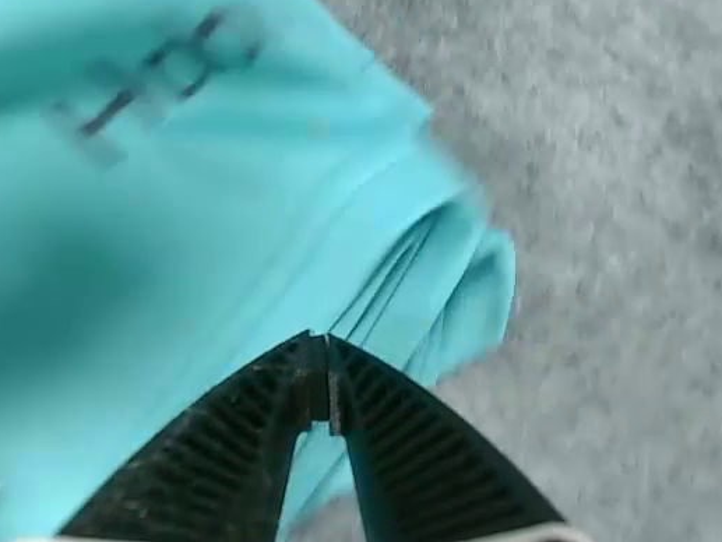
**Question:** Camera distance of the surface at (576, 401), in cm? Tell me briefly.
**Answer:** Looks like 18.9 cm.

**Question:** Checking: how far is the surface at (158, 261) from my camera right now, in cm? Tell me briefly.
**Answer:** Looks like 15.3 cm.

**Question:** Length of the straight line joining the surface at (576, 401) and the surface at (643, 319), in cm? Tell me briefly.
**Answer:** It's about 3.1 cm.

**Question:** What's the range from the camera to the surface at (194, 534), in cm? Tell me briefly.
**Answer:** I'd say 8.2 cm.

**Question:** I want to know how far the surface at (643, 319) is from the camera. Answer in cm. Tell me briefly.
**Answer:** It's about 18.5 cm away.

**Question:** What's the range from the camera to the surface at (595, 32), in cm? Tell me briefly.
**Answer:** The camera is 16.5 cm from the surface at (595, 32).

**Question:** Depth reading at the surface at (693, 218), in cm? Tell me briefly.
**Answer:** I'd say 18.0 cm.

**Question:** What depth does the camera see the surface at (587, 365) at, in cm? Tell me briefly.
**Answer:** Roughly 18.7 cm.

